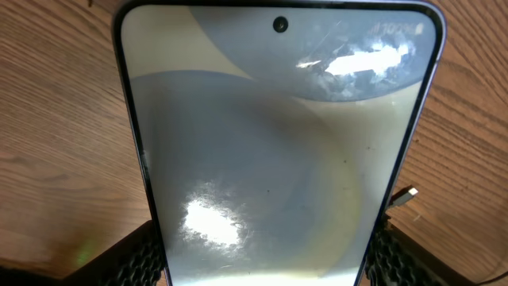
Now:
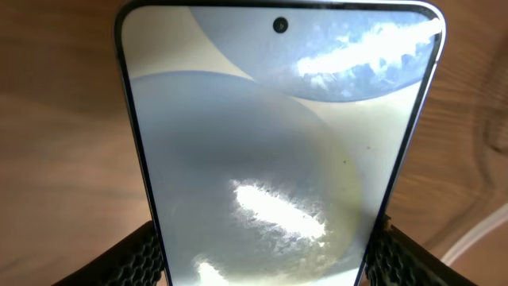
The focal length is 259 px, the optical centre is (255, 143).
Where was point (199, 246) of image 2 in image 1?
[308, 224]
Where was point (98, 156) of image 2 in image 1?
hidden
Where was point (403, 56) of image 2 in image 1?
moved
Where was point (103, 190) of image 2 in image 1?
hidden
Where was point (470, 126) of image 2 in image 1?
out of view
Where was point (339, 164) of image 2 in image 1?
moved
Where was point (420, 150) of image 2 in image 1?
[467, 200]
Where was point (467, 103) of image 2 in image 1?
out of view
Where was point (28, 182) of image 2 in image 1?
[96, 108]
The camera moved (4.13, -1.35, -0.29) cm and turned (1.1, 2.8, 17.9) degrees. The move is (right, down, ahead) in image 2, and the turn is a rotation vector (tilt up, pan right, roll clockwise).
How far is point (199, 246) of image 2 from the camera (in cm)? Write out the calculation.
In image 1: (308, 224)
Lens distortion: small
Corrected for the turn = (308, 224) rotated by (-1.1, -2.8, -17.9) degrees = (318, 210)
Parallax in x = 318 - 199 = 119 px
Pixels from centre = 318 - 255 = 63 px
Depth = (focal length · move right - pixels from centre · move ahead) / parallax = (259 · 4.13 - 63 · (-0.29)) / 119 = (1069.67 - (-18.27)) / 119 = 1087.94 / 119 = 9.1 cm
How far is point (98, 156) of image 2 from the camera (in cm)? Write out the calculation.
In image 1: hidden, so can't triangulate
Estimated depth ≈ 20.9 cm
